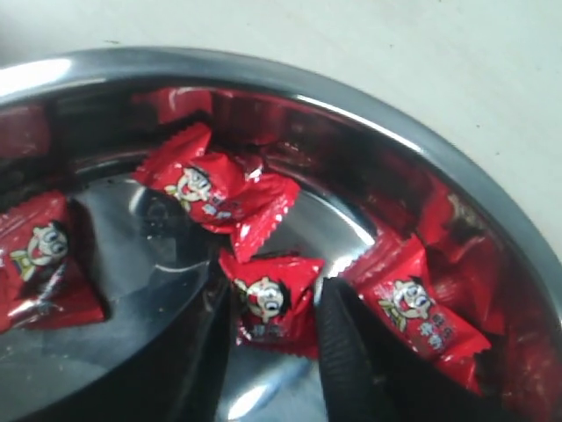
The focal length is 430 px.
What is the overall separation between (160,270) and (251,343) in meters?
0.037

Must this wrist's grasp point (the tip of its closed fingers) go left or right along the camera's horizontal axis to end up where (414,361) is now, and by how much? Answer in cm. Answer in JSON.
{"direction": "right", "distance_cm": 2.5}

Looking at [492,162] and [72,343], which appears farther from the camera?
[492,162]

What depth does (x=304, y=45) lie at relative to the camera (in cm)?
14.4

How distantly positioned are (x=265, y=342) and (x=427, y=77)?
0.337 ft

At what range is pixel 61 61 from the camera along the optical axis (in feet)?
0.327

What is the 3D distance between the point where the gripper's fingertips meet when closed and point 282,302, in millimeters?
3

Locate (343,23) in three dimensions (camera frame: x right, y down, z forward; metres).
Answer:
(0.022, -0.057, 0.146)

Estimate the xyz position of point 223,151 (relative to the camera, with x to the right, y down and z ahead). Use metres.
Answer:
(-0.017, -0.012, 0.130)

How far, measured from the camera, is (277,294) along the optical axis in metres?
0.123

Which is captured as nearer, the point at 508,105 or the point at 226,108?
the point at 226,108

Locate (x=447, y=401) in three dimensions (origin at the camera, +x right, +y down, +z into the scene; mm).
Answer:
(25, 31, 64)

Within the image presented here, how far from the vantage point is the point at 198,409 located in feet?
0.251

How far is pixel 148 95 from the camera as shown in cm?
10.9

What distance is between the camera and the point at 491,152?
0.154m

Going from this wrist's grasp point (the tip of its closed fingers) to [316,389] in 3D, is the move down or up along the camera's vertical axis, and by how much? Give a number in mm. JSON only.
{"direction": "down", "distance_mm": 33}

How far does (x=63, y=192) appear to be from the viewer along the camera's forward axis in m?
0.128

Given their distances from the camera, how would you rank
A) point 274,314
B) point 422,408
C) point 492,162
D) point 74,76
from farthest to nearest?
point 492,162, point 274,314, point 74,76, point 422,408

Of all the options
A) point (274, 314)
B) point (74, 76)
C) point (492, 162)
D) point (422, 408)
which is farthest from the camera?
point (492, 162)

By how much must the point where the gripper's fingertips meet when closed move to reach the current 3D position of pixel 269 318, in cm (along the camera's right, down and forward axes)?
(-0.2, 0.4, 0.3)

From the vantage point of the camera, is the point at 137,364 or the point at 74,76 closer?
the point at 137,364

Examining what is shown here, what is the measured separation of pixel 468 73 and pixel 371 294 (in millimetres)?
84

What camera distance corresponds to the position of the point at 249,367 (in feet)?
0.463

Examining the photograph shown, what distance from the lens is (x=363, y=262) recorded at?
0.146 m

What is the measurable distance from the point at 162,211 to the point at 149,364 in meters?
0.067

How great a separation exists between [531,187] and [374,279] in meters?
0.068

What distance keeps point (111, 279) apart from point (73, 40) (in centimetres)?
7.4
